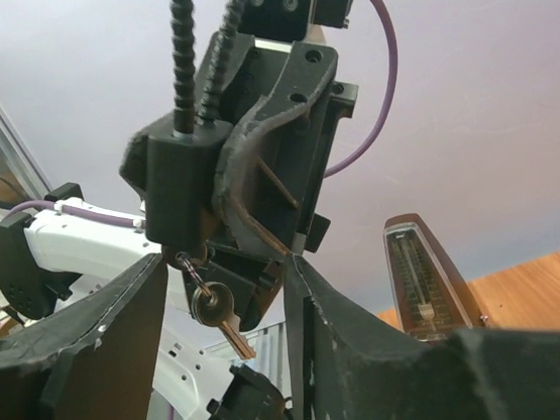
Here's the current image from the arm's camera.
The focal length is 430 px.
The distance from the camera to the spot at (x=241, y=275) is 0.29 metres.
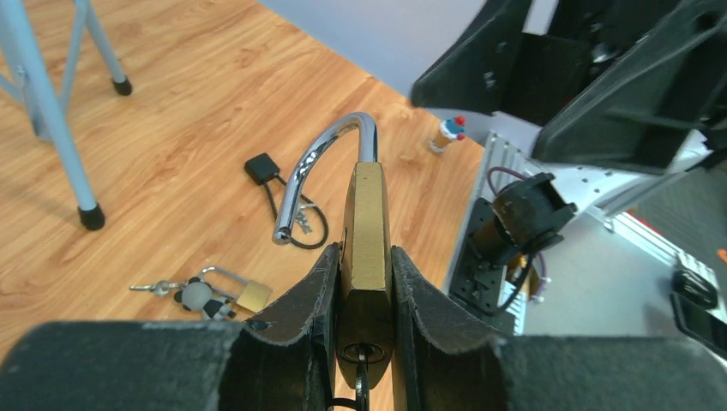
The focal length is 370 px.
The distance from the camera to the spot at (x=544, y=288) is 0.56 metres.
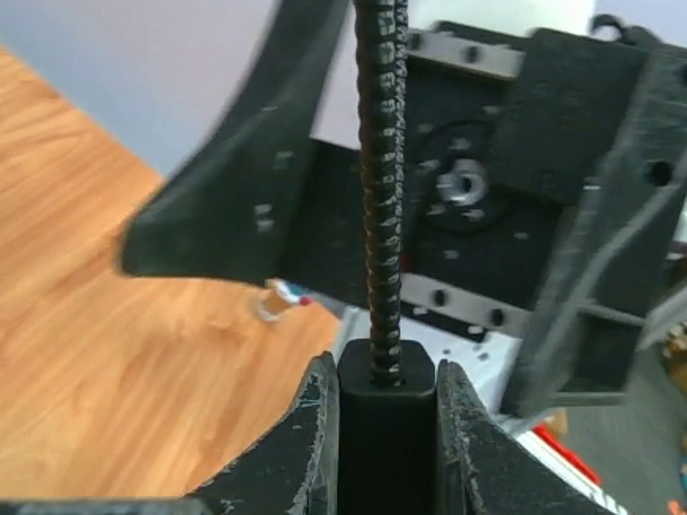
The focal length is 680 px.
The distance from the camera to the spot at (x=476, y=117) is 0.22 metres.
